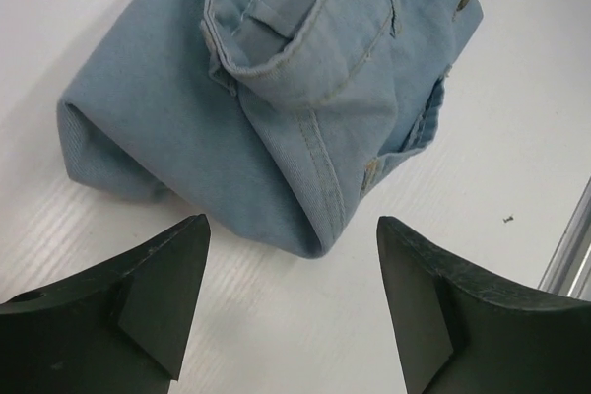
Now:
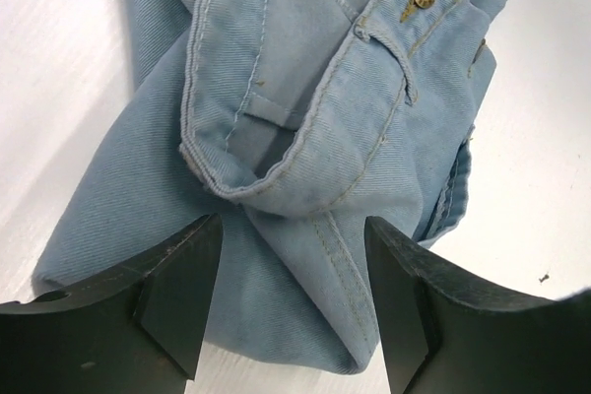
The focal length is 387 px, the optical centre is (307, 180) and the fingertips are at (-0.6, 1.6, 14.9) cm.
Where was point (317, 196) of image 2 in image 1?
[306, 93]
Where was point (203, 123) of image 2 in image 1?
[220, 10]
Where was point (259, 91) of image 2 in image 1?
out of view
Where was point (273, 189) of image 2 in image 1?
[271, 76]
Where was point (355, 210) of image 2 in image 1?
[336, 115]
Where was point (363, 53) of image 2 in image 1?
out of view
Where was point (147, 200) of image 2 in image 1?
[154, 64]
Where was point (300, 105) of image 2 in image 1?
[297, 18]
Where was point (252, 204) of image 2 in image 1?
[251, 86]
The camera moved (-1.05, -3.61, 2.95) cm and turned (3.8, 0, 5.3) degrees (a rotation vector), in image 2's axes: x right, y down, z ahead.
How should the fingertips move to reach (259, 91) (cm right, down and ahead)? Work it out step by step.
Same point in image 1: out of view, so can't triangulate
Estimated depth ~ 17.6 cm
Right of the camera = (x - centre x) * depth / focal length = (259 - 307) * 17.6 / 387 = -2.2 cm
Down from the camera = (y - centre y) * depth / focal length = (91 - 180) * 17.6 / 387 = -4.0 cm
Offset = (right, down, depth) - fingertips = (-2.2, -4.0, 17.6) - (-0.6, 1.6, 14.9) = (-1.6, -5.6, 2.7) cm
If I closed now, would that point be between the fingertips? no
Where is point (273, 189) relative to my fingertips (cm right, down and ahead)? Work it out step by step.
Same point in image 1: (271, 76)
Lens distortion: small
With the camera's turn undone = (271, 76) rotated by (-3.8, 0, -5.3) degrees = (263, 107)
Shift in y = 107 - 189 = -82 px
Pixels from centre = 107 - 180 = -73 px
Depth = (focal length * move down - pixels from centre * move ahead) / shift = (387 * (-3.61) - (-73) * 2.95) / (-82) = (-1397.07 - (-215.35)) / (-82) = -1181.72 / (-82) = 14.4 cm
Right of the camera = (x - centre x) * depth / focal length = (273 - 307) * 14.4 / 387 = -1.3 cm
Down from the camera = (y - centre y) * depth / focal length = (189 - 180) * 14.4 / 387 = 0.3 cm
Offset = (right, down, depth) - fingertips = (-1.3, 0.3, 14.4) - (-0.6, 1.6, 14.9) = (-0.7, -1.3, -0.5) cm
If I closed now, would that point be between the fingertips? maybe
